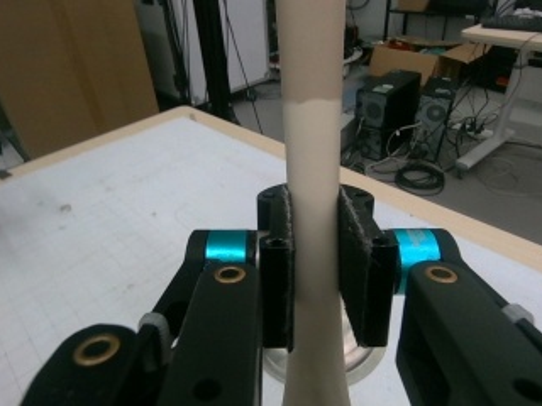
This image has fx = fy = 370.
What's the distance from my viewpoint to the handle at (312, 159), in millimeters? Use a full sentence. The handle at (312, 159) lies at roughly 90 mm from the camera.
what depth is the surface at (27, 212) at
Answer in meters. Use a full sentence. The surface at (27, 212) sits 0.594 m from the camera.
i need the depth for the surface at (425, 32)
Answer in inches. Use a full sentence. From the viewpoint of this photo, the surface at (425, 32) is 119.8 in away.
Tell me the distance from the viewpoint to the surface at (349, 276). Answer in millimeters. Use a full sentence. The distance between the lens and the surface at (349, 276) is 89 mm.
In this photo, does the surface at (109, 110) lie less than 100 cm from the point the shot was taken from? Nope
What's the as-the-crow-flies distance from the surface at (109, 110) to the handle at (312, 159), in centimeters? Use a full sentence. Taking depth into account, the surface at (109, 110) and the handle at (312, 159) are 219.9 cm apart.
